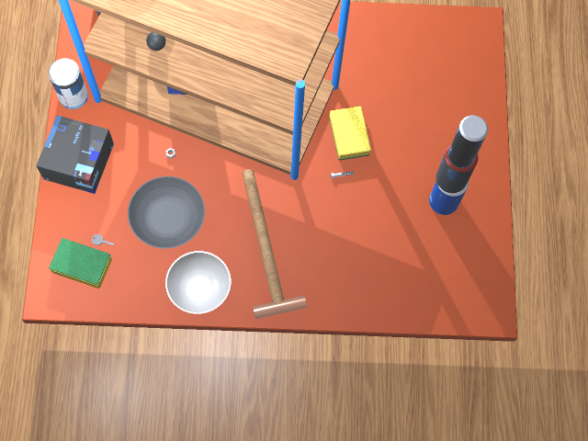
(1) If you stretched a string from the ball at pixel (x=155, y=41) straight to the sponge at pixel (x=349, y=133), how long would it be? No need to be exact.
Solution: 0.5m.
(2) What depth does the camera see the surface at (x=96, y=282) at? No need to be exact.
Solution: 2.1m.
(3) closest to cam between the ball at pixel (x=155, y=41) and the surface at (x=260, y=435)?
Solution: The ball at pixel (x=155, y=41).
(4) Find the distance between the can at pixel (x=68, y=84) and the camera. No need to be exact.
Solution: 2.2m.
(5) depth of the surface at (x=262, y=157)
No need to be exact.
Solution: 2.2m.
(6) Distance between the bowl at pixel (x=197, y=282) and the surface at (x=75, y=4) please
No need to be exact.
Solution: 0.7m.
